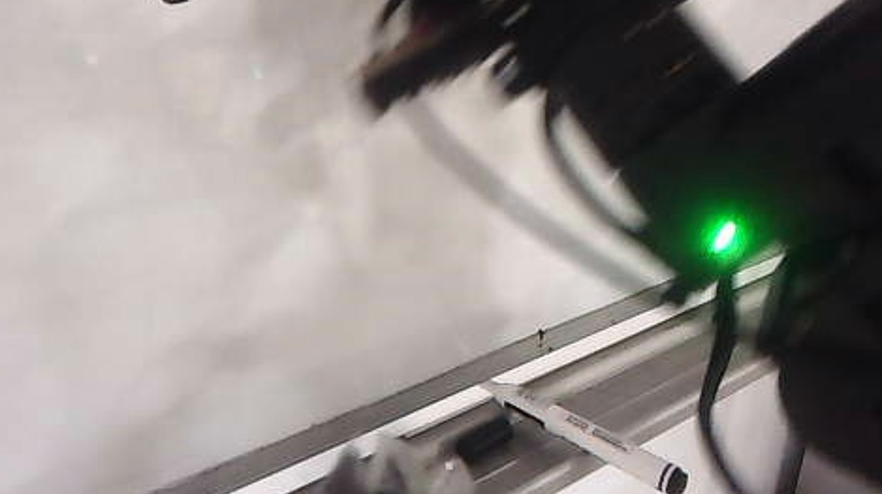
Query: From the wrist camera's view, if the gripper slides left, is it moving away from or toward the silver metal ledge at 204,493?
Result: toward
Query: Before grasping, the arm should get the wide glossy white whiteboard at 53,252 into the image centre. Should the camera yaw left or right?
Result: left
